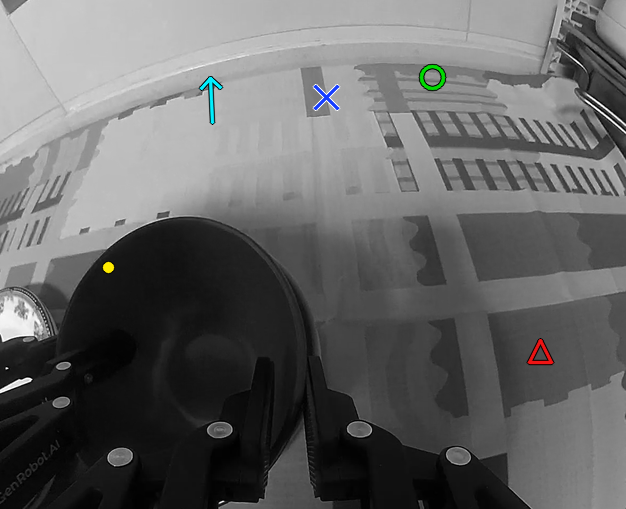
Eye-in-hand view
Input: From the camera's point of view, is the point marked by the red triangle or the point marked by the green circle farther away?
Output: The point marked by the green circle.
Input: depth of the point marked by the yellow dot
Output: 13.5 cm.
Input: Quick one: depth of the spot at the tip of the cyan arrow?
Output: 35.9 cm.
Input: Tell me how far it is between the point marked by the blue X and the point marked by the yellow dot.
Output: 29.3 cm.
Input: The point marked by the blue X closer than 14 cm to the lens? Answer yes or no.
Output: No.
